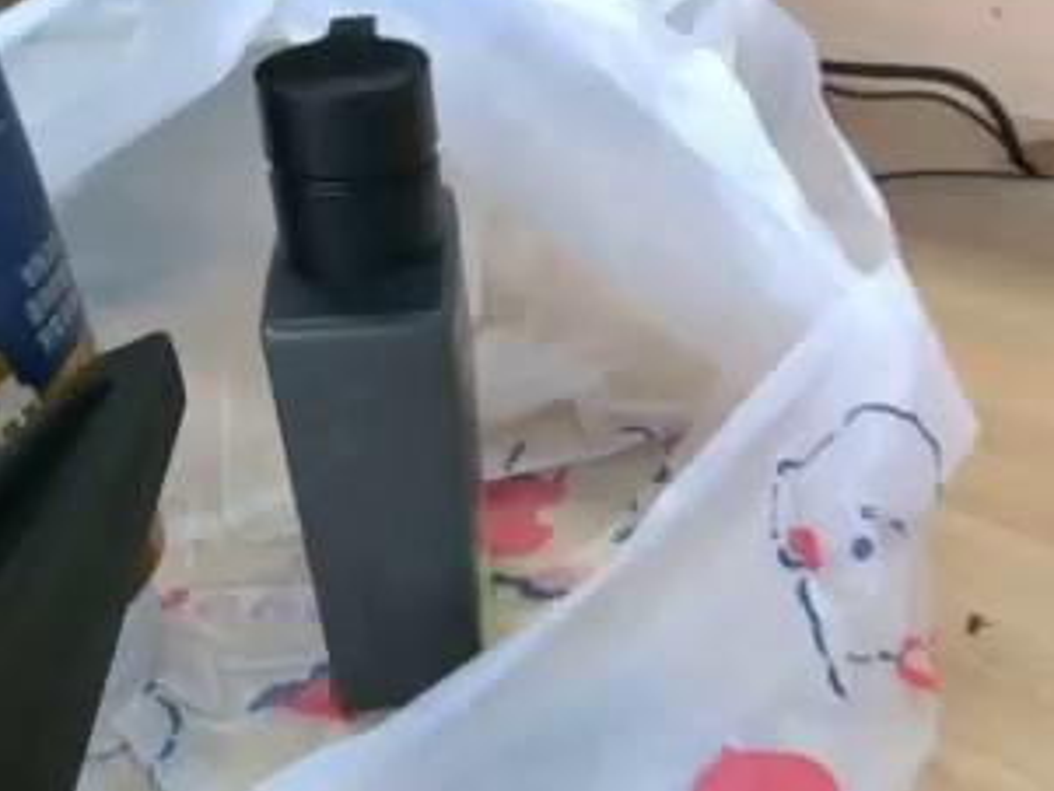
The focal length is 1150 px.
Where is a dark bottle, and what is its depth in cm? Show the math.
Location: (362, 323)
Endpoints: (272, 370), (468, 356)
Size in pixels = sqrt((468 - 272)**2 + (370 - 356)**2) = 196 px
Physical size ~ 3.4 cm
Distance from the camera = focal length * physical size / size in pixels = 1150 * 3.4 / 196 = 19.9 cm
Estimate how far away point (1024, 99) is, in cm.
49.3
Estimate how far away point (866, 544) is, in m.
0.23
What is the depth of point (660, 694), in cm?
19.9
